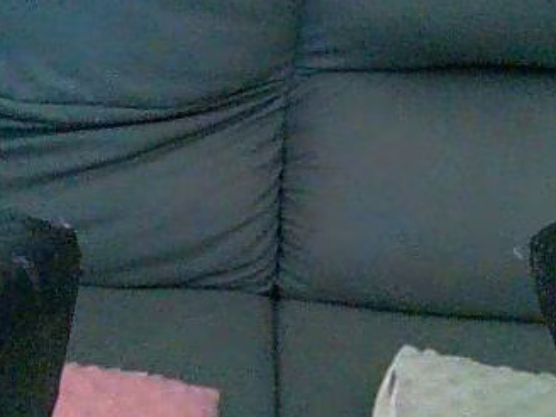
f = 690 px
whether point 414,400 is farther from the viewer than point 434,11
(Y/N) N.
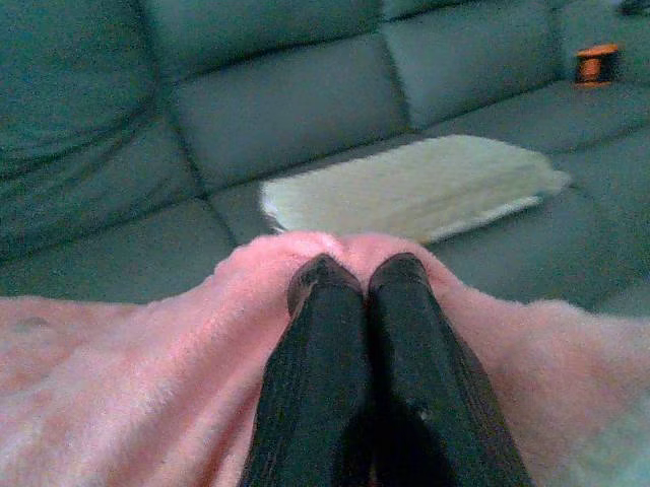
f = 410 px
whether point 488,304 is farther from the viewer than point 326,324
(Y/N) Y.
